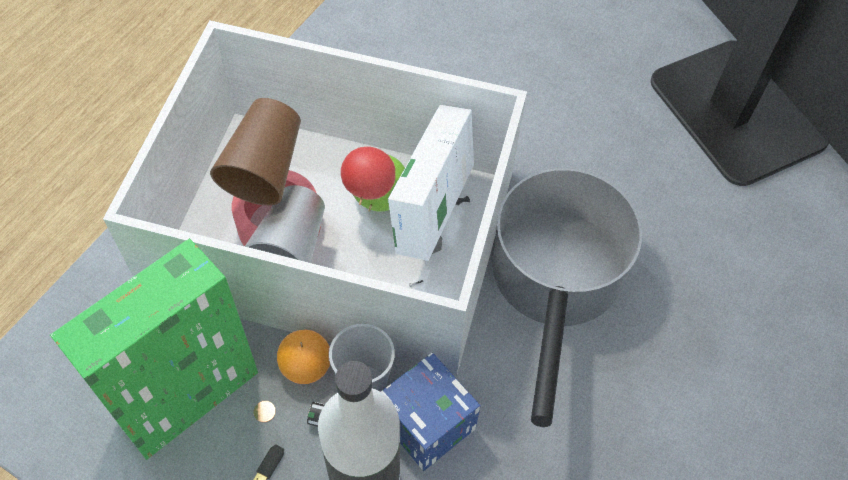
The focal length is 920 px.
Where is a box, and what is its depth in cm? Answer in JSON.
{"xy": [432, 410], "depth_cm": 98.4}
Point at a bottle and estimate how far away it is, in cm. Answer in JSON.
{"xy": [359, 429], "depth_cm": 81.3}
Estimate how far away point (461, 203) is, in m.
1.207
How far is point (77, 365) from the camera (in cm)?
83.0
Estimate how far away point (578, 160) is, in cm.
125.0
